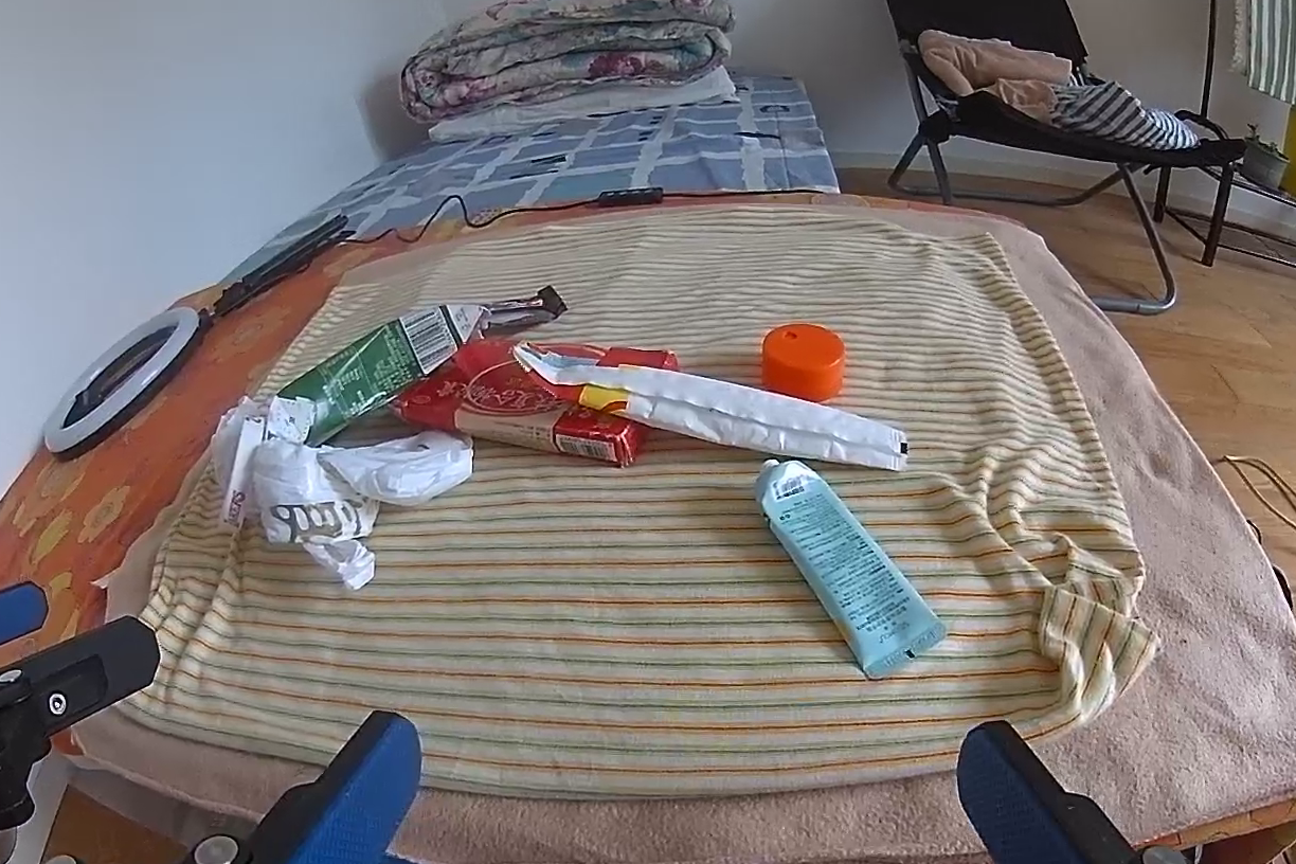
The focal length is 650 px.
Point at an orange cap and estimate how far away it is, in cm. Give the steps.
Position in the image: (804, 361)
Edge pixels: (760, 354), (845, 368)
Apparent size = √((845 − 760)² + (368 − 354)²) = 86 px
True size ≈ 4.6 cm
Distance = focal length × true size / apparent size = 650 × 4.6 / 86 = 34.8 cm
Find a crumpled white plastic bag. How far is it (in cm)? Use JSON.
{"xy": [341, 481], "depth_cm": 27.3}
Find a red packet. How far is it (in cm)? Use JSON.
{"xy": [521, 412], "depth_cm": 32.2}
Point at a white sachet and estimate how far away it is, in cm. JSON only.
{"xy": [765, 417], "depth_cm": 30.3}
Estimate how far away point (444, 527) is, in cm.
29.9
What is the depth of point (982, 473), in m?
0.285
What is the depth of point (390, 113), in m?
1.245
